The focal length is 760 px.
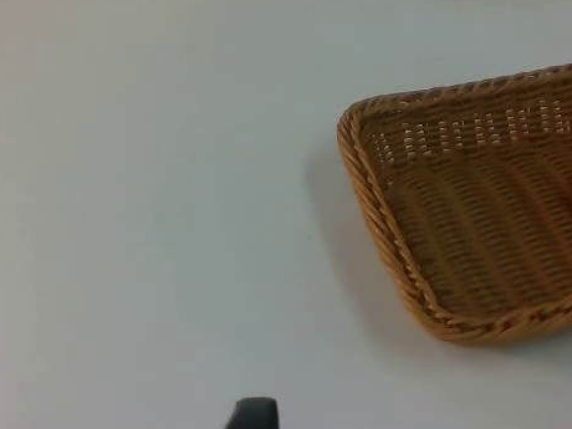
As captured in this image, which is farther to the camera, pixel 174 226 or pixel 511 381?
pixel 174 226

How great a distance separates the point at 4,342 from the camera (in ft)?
1.555

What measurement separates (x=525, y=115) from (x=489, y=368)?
0.200m

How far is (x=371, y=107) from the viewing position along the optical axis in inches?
20.56

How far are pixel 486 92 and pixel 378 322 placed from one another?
0.601ft

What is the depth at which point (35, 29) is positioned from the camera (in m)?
0.709

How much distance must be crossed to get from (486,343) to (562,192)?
14.2 centimetres

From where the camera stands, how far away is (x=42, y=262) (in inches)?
20.36

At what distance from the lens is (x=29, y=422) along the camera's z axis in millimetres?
437

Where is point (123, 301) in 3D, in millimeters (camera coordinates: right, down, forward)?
(-105, 56, 494)

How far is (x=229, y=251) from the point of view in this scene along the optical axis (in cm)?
52.0

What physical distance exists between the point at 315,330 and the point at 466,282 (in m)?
0.104

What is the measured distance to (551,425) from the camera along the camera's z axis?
0.427 m

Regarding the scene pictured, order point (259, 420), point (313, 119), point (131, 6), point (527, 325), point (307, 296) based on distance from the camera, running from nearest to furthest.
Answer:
point (259, 420), point (527, 325), point (307, 296), point (313, 119), point (131, 6)

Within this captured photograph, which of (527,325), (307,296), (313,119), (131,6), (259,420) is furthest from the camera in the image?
(131,6)

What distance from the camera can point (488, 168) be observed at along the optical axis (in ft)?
1.838

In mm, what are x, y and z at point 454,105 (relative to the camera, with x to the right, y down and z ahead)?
(118, -77, 538)

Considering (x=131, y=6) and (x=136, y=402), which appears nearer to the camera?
(x=136, y=402)

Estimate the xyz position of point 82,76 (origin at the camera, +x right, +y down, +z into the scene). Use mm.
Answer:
(-173, -117, 658)

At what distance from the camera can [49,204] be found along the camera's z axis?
555mm

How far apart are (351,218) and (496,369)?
148mm

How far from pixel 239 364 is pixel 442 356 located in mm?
123

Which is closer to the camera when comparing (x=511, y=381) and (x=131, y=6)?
(x=511, y=381)
